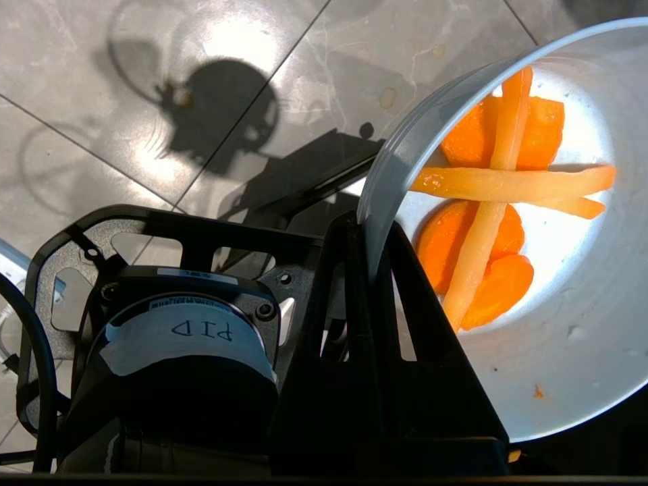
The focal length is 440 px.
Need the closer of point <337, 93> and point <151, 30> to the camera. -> point <151, 30>
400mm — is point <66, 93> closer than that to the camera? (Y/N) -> N
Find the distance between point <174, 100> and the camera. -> 647mm
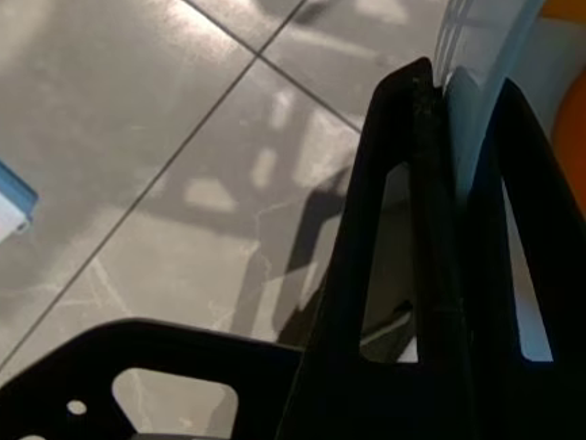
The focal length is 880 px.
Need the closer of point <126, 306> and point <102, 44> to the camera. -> point <102, 44>
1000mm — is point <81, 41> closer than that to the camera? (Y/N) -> Y
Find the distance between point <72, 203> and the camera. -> 736mm
